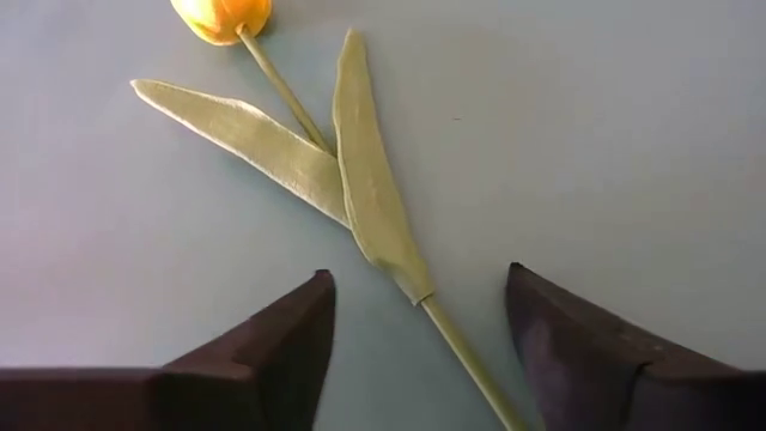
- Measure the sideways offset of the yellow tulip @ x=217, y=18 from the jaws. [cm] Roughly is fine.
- 7 cm to the left
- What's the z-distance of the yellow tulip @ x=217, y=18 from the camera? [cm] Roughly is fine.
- 14 cm
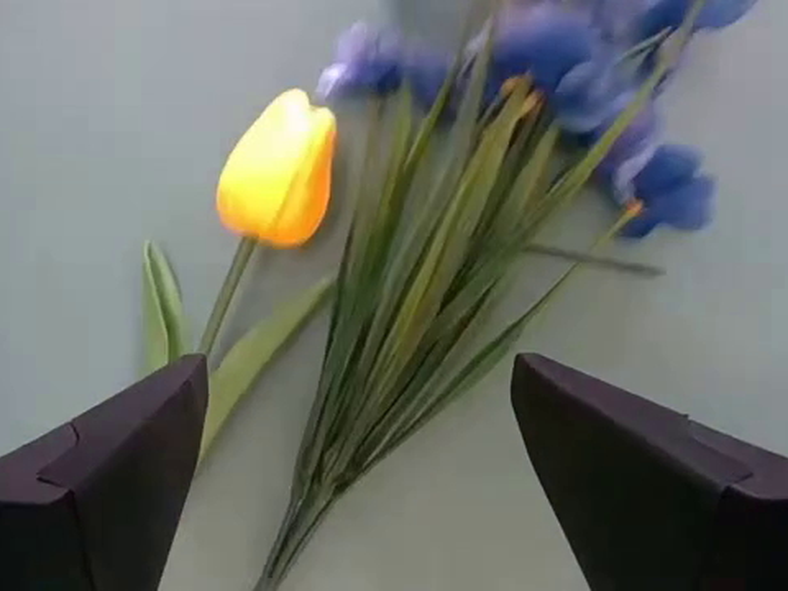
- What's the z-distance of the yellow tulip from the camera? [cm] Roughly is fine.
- 15 cm
